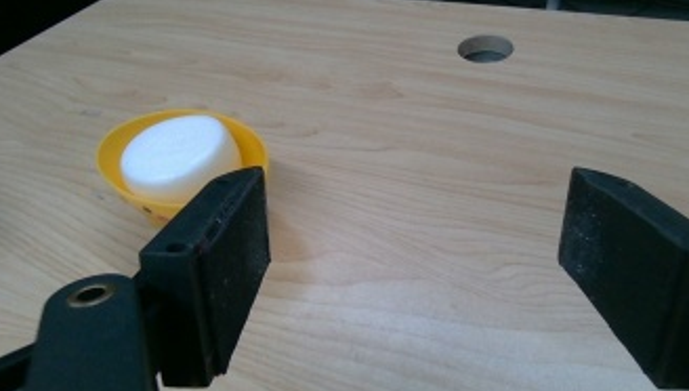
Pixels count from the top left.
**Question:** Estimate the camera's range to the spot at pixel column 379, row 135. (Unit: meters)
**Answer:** 0.342 meters.

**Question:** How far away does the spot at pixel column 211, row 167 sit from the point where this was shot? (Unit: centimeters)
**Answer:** 26.0 centimeters.

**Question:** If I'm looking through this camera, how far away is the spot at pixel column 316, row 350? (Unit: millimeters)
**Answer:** 236 millimeters.

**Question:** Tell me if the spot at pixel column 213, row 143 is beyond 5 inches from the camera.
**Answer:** Yes.

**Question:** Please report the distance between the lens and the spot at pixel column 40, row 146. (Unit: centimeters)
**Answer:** 41.4 centimeters.

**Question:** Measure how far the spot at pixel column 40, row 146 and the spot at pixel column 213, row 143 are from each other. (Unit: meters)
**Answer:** 0.241 meters.

